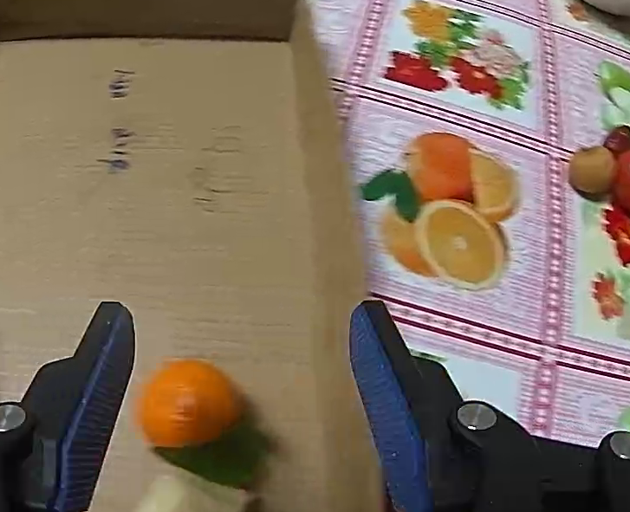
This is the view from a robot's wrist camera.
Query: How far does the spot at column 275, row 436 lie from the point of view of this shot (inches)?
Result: 7.4
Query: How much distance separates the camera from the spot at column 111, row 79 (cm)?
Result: 25.8
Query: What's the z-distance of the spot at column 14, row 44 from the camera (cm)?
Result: 26.3
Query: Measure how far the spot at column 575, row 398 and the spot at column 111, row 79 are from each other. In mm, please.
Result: 278
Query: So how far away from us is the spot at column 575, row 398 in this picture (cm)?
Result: 21.0
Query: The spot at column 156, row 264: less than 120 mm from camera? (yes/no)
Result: no
